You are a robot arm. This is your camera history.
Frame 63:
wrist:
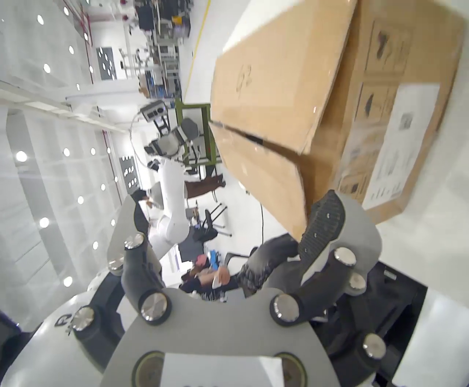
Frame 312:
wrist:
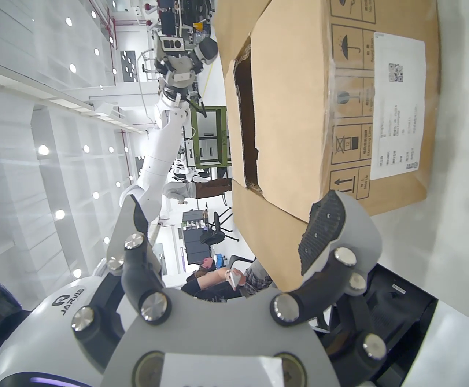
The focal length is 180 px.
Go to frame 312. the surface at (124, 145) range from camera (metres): 6.8
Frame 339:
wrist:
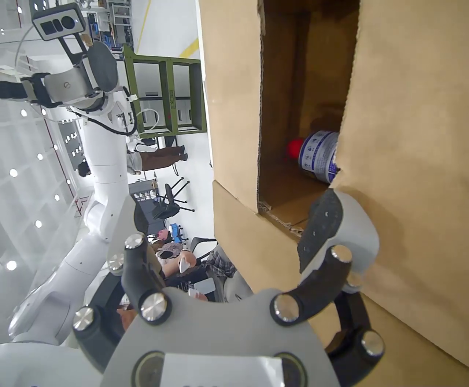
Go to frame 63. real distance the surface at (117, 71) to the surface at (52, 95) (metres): 2.2
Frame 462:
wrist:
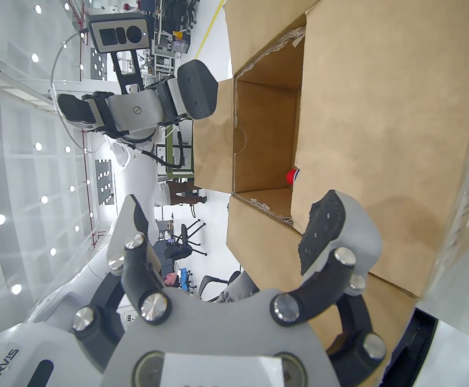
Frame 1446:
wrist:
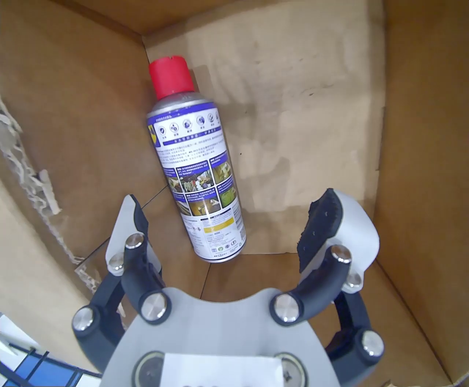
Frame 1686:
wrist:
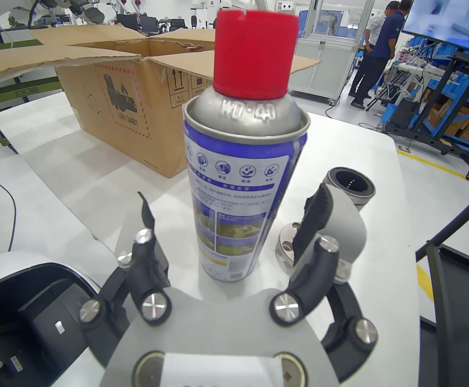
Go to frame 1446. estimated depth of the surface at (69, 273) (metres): 0.1
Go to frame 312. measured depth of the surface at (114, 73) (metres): 5.8
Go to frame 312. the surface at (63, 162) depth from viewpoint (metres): 4.2
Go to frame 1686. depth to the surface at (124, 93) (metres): 0.2
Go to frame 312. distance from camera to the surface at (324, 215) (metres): 0.1
